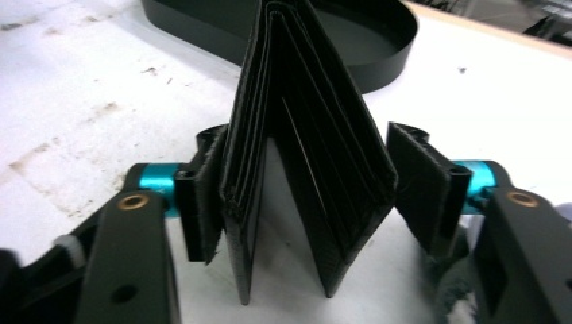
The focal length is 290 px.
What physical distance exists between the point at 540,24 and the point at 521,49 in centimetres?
69.5

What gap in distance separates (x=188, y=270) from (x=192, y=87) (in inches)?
5.86

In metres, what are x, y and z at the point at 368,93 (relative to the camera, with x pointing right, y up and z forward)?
(0.068, 0.055, 0.239)

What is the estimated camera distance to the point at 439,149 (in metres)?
0.204

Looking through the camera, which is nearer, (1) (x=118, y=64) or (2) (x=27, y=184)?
(2) (x=27, y=184)

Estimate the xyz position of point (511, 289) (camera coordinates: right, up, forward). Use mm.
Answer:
(45, -25, 58)

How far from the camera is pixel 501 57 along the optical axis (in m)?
0.279

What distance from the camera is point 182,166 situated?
3.23 inches

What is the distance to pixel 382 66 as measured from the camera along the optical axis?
221mm

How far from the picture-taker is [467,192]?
7.9cm

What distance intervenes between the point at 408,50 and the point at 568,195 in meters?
0.145

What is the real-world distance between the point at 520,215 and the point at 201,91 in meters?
0.219

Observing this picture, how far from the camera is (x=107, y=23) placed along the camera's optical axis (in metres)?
0.298

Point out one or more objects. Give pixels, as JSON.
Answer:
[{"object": "wallet", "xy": [297, 135]}]

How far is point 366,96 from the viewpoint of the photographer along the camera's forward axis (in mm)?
236

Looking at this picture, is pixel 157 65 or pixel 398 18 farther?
pixel 398 18

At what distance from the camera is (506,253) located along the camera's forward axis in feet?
0.201

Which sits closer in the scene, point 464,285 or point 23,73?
point 464,285
